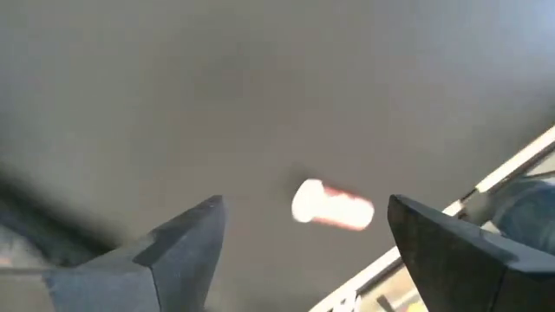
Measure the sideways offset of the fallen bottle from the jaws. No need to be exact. 34 mm to the right
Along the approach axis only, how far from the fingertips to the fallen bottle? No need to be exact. about 105 mm
